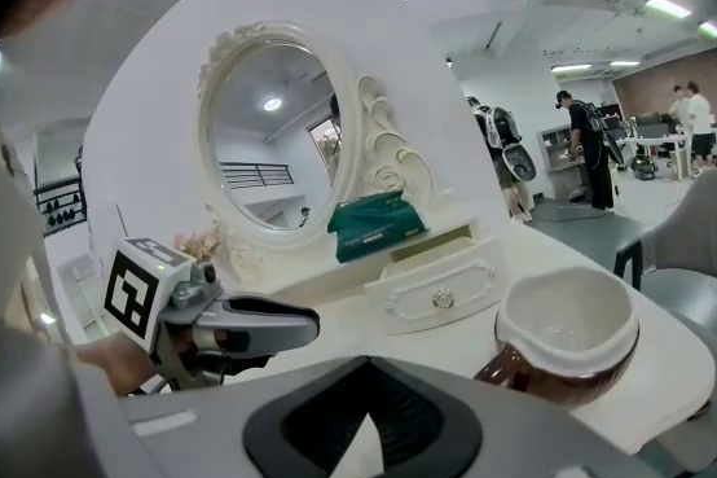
Operator: How wide is the dark green pack from the gripper's point of view?
Robot: 8.2 cm
Operator: Ranking the small drawer and the dark green pack by distance from the camera, which comes out farther?
Robot: The dark green pack
